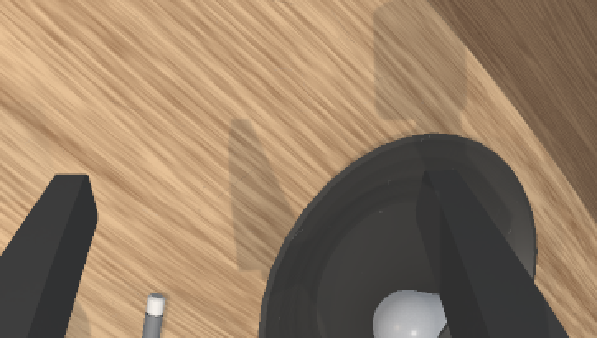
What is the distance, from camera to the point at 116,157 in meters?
0.217

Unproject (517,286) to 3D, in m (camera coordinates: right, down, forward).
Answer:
(0.035, 0.019, 0.080)

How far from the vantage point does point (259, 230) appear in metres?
0.248

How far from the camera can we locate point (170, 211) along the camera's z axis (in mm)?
230

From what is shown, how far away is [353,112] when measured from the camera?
258mm

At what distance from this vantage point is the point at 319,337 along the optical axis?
265 millimetres

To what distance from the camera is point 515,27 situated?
4.204 ft

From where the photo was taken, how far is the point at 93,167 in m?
0.213

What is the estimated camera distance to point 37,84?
19.9 centimetres
